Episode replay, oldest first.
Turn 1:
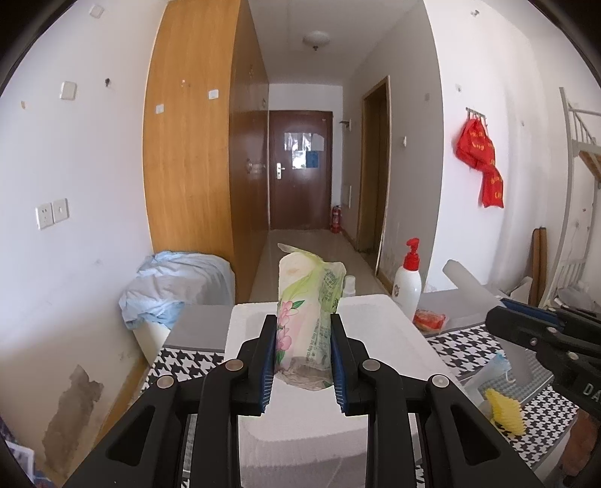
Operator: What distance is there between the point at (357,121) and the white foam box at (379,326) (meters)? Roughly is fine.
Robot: 3.1 m
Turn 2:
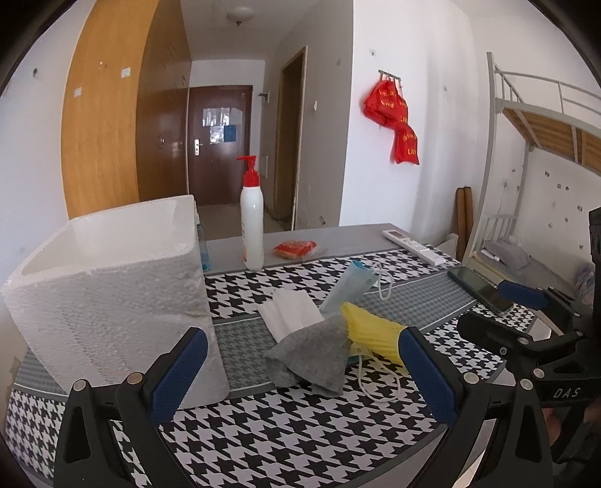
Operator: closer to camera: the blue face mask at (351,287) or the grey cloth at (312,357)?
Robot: The grey cloth
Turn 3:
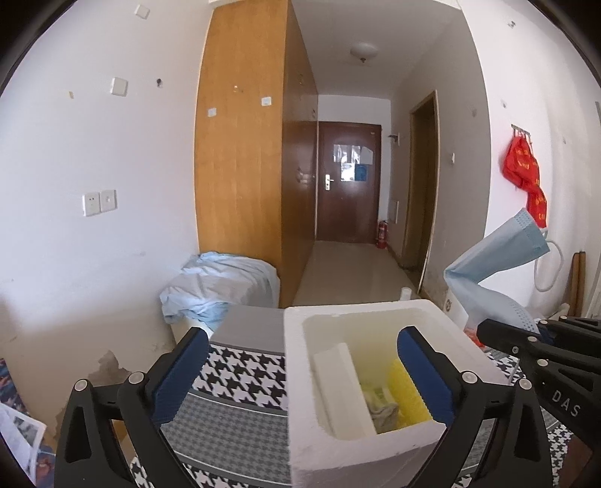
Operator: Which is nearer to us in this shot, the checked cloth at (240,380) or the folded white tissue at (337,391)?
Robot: The folded white tissue
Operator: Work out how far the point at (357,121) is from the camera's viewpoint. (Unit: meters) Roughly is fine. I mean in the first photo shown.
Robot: 2.6 m
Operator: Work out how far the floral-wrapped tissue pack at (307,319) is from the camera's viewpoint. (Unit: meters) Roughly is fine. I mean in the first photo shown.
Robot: 0.1 m
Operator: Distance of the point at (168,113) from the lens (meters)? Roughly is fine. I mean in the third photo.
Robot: 0.9 m
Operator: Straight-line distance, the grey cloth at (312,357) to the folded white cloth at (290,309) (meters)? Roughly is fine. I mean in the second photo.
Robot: 0.1 m
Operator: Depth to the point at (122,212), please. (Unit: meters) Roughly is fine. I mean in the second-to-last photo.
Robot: 0.2 m
